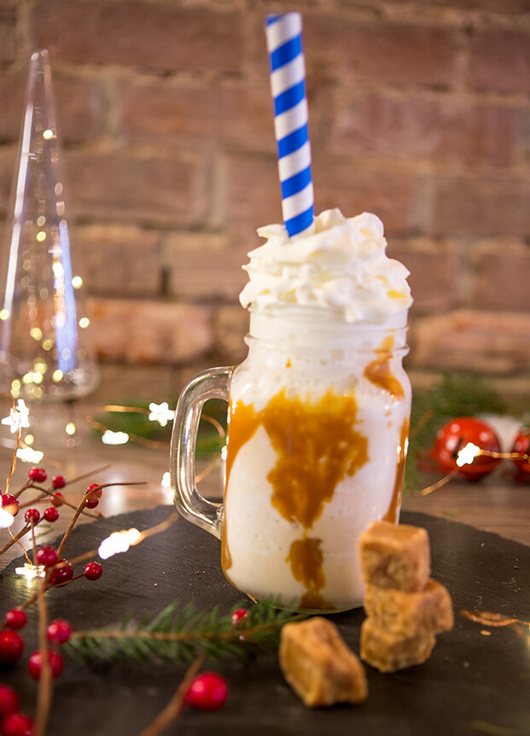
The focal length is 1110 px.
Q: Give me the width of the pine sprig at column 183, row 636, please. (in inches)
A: Approx. 1.1 inches
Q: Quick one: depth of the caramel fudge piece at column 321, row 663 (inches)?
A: Approx. 18.0 inches
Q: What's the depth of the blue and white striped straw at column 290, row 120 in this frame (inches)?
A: Approx. 20.6 inches
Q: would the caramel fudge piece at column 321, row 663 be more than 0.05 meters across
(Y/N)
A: N
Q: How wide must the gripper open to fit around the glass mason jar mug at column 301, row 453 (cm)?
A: Approx. 11.3 centimeters
